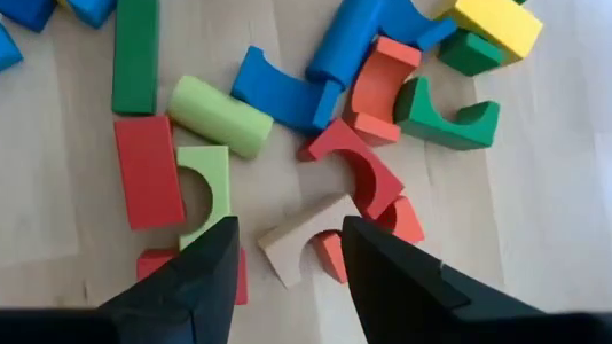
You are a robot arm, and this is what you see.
width of the pale green cylinder located at (204, 109) in scene:
0.028 m
the pale green cylinder located at (204, 109) distance from viewpoint:
0.212 m
the green block located at (467, 133) camera depth:
0.233 m
the pale green cylinder located at (204, 109) actual length:
0.059 m
